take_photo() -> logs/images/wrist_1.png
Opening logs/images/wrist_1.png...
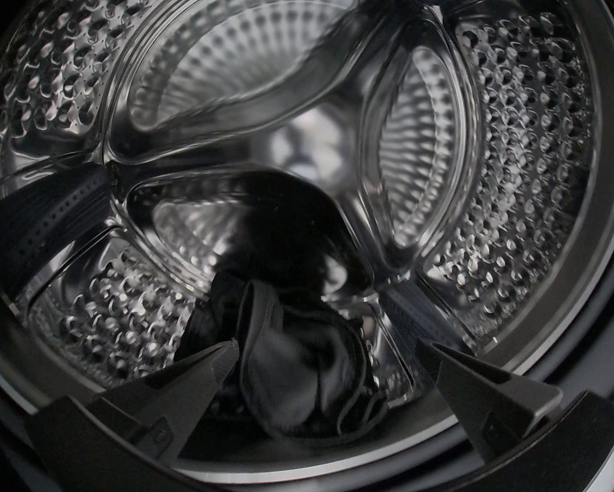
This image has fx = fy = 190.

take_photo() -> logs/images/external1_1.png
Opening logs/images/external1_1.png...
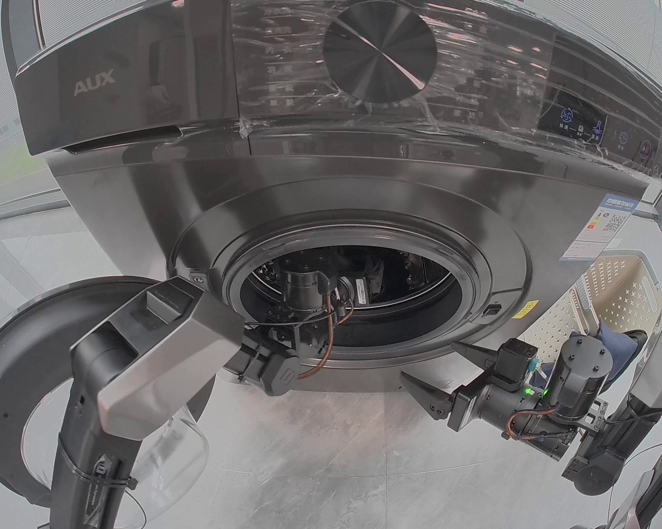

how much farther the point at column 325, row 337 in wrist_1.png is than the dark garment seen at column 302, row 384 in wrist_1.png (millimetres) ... 24
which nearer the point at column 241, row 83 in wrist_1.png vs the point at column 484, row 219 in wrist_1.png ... point at column 241, row 83 in wrist_1.png
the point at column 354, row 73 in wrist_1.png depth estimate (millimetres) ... 138
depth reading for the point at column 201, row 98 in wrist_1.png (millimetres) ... 144
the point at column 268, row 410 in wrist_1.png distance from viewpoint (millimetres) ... 103
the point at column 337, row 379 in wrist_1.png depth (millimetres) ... 122
